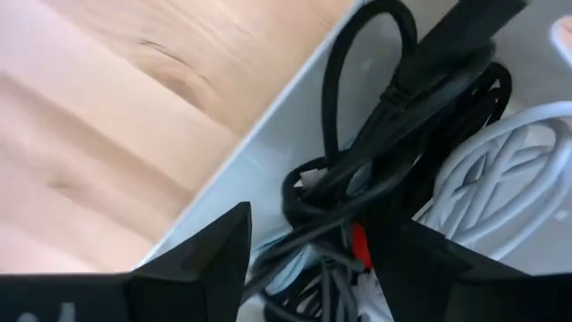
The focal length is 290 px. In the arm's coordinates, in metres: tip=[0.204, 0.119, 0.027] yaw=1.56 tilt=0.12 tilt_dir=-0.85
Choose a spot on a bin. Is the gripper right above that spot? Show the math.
Bin: pixel (269, 152)
Spot straight below the gripper: (312, 211)
Gap right in the picture ≈ -0.022 m
Gap up in the picture ≈ 0.006 m
Picture right, in the arm's axes = (cos(yaw), sin(yaw)) = (cos(1.56), sin(1.56)) = (0.011, 1.000)
Picture up, in the arm's axes = (-sin(yaw), cos(yaw)) = (-1.000, 0.011)
Move = gap right × picture right + gap up × picture up = -0.022 × (0.011, 1.000) + 0.006 × (-1.000, 0.011) = (-0.006, -0.022) m
New position = tip + move = (0.204, 0.119) + (-0.006, -0.022) = (0.198, 0.097) m
Distance to move = √((-0.006)² + (-0.022)²) = 0.023 m
Lined up (within 0.02 m)? 0.023 ≥ 0.02, so no
